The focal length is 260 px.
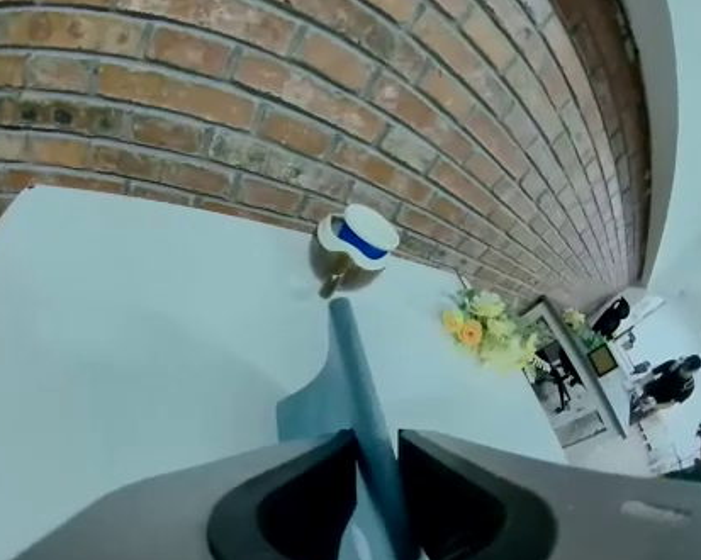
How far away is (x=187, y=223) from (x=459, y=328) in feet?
1.328

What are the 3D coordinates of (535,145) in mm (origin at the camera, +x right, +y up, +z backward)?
(406, 318, -464)

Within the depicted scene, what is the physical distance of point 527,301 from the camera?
1138mm

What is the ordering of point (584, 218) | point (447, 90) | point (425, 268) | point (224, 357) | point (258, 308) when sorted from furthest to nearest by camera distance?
point (584, 218), point (425, 268), point (447, 90), point (258, 308), point (224, 357)

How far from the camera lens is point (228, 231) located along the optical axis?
0.306 metres

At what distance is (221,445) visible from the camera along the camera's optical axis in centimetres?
15.4

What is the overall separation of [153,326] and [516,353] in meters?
0.482

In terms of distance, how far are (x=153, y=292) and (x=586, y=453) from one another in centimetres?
313.7

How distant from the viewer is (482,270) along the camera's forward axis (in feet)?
2.630

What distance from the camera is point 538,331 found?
36.7 centimetres

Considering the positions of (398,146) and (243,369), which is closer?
(243,369)

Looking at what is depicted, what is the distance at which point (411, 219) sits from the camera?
563 mm

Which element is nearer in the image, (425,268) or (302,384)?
(302,384)

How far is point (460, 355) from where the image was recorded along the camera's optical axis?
37.1 centimetres

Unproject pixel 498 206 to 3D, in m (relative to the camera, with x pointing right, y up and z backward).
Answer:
(0.374, 0.198, -0.589)

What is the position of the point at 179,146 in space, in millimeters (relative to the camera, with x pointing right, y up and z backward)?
(-257, 201, -332)

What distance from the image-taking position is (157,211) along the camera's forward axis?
10.55 inches

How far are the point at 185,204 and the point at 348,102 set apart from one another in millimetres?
309

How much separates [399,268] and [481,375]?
0.764 feet

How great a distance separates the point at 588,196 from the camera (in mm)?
627

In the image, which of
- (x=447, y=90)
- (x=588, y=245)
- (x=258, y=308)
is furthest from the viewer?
(x=588, y=245)

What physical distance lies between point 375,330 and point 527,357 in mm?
293

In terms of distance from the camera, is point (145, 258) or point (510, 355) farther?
point (510, 355)
